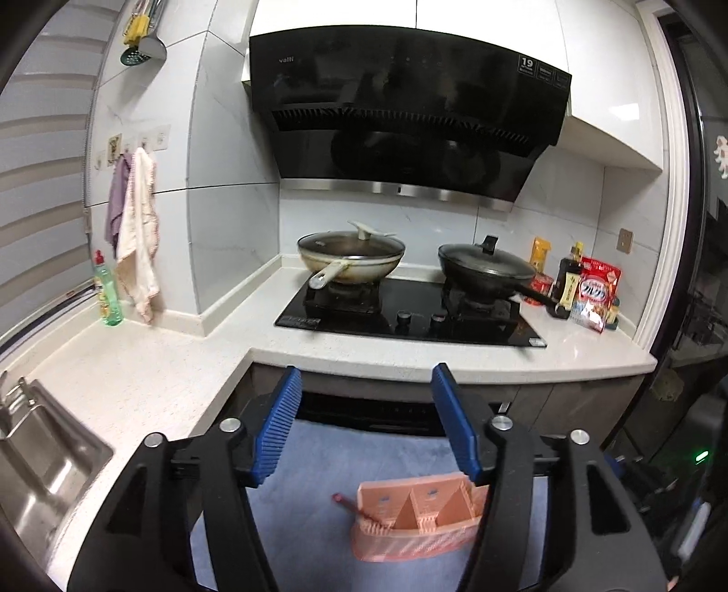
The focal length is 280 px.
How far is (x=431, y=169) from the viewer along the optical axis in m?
0.87

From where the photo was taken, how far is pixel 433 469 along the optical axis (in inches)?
16.02

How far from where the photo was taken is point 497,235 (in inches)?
41.36

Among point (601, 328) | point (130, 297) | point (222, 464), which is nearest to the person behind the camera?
point (222, 464)

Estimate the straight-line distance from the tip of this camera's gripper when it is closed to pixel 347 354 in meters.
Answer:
0.50

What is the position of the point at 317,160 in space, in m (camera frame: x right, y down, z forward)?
(-0.164, -0.466, 0.883)

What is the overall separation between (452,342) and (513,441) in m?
0.65

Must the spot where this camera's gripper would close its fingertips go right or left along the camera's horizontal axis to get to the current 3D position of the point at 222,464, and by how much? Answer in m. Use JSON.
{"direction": "left", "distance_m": 0.040}

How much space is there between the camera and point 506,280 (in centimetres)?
68.4

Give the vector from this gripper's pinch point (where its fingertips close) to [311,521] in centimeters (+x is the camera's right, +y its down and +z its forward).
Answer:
(-7.7, 29.2, 17.3)

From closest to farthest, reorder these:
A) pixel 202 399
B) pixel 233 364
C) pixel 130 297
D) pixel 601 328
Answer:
1. pixel 202 399
2. pixel 233 364
3. pixel 130 297
4. pixel 601 328

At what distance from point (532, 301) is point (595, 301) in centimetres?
26.9

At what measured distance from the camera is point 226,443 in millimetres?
70

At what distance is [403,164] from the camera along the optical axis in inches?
34.34

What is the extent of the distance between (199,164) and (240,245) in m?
0.31

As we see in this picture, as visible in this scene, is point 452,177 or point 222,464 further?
point 452,177

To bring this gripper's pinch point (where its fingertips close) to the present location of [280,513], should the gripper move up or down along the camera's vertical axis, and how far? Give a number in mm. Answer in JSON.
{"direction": "down", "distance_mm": 286}

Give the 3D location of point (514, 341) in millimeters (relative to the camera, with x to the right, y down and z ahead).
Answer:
(419, 129, 697)

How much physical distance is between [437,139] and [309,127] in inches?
16.16

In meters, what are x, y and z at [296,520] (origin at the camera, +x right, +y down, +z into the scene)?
(-0.100, 0.327, 0.301)

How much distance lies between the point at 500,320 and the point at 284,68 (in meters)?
0.97

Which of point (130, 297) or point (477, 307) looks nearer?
point (130, 297)

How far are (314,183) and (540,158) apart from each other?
0.94 metres

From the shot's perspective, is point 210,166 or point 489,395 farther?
point 489,395

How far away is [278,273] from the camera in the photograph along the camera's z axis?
1075 millimetres

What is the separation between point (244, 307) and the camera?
0.78 metres

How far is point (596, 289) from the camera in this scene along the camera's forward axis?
2.547 feet
